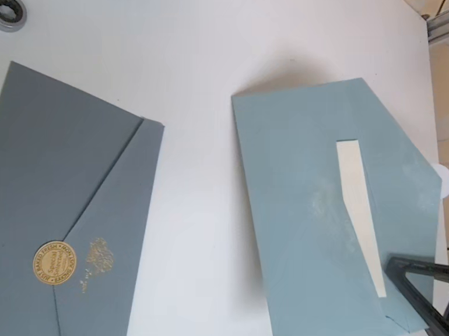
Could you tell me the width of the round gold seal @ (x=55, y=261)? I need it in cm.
Approx. 2.5 cm.

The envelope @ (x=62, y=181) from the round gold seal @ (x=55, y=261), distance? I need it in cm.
Approx. 4.8 cm.

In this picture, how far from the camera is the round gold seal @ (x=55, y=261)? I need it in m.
Approx. 0.246 m.

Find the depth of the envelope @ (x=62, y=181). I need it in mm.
Approx. 257 mm.

